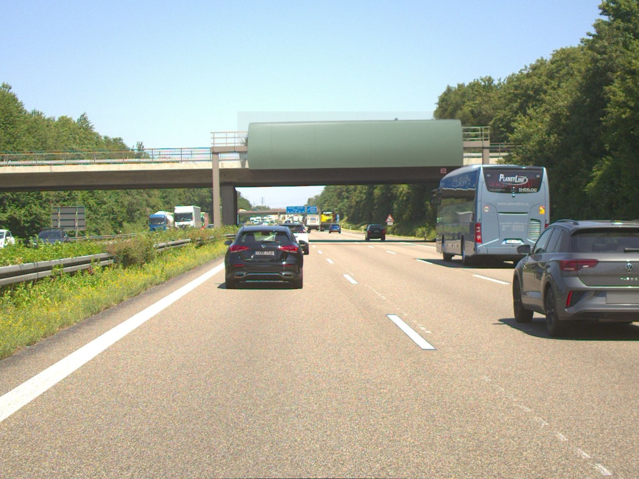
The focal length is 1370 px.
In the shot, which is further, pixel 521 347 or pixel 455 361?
pixel 521 347

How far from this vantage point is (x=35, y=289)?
22.6m

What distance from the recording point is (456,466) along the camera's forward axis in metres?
8.63

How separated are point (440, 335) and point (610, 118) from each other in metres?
60.6

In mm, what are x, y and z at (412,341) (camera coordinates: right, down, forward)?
(1196, 1303, 17652)

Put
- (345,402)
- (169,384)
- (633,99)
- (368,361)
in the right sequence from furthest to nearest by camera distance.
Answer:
(633,99), (368,361), (169,384), (345,402)

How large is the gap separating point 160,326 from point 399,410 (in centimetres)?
894

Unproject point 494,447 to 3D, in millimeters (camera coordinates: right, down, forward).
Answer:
(1197, 1414, 9389)

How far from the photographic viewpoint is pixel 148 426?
10.2 m

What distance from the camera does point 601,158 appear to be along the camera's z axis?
78822 mm

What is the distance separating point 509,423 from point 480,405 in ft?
3.47

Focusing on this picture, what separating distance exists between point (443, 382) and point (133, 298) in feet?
44.6

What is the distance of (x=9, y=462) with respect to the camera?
28.5 ft

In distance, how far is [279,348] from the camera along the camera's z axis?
1655cm

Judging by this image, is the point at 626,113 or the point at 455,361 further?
the point at 626,113

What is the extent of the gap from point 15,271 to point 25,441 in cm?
1321

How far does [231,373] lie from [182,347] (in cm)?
285

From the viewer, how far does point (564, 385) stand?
42.6 ft

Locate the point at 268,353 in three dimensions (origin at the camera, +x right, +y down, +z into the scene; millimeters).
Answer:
(-590, 1318, 15919)

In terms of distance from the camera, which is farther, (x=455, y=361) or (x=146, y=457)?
(x=455, y=361)

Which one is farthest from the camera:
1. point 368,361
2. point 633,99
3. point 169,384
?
point 633,99

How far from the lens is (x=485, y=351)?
16.4 metres

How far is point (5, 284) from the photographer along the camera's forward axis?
21703 millimetres
